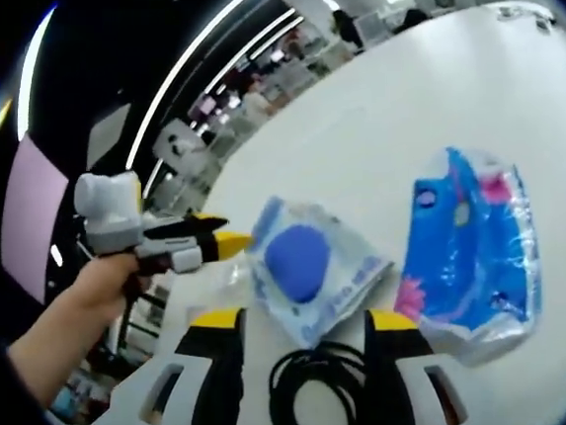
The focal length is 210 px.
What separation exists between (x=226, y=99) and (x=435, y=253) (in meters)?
3.73

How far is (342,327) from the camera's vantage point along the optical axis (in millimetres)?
150

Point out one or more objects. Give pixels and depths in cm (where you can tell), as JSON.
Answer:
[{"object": "black cable", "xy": [316, 392]}, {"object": "pouch", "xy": [306, 269], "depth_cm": 20.6}, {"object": "blue packet", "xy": [480, 249], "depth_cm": 7.7}]

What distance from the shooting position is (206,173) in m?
3.34

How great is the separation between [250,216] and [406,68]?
47.9cm

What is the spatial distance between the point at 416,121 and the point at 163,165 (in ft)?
18.05

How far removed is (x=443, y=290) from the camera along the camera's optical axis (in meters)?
0.09

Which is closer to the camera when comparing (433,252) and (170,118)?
(433,252)

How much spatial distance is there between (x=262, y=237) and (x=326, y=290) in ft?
0.48

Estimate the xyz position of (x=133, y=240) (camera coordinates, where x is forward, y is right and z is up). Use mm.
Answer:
(157, -139, -24)

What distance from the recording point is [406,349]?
5.7 centimetres

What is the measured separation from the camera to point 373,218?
0.19 m

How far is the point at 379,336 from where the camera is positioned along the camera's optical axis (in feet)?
0.23

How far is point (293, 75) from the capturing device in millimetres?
2551

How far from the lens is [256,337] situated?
0.698 ft

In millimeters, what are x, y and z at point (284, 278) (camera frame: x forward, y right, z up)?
(221, 2, -72)

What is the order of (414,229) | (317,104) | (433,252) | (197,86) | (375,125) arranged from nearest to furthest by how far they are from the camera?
(433,252)
(414,229)
(375,125)
(317,104)
(197,86)

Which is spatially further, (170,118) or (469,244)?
(170,118)
